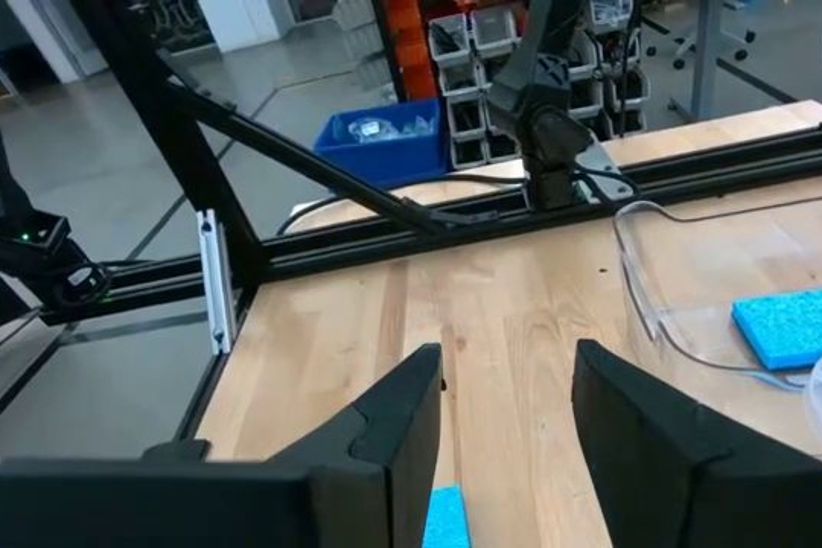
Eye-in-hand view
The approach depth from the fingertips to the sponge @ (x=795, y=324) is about 24 cm.
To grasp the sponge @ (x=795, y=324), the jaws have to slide right.
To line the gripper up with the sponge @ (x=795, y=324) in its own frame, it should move 24 cm right and 11 cm down.
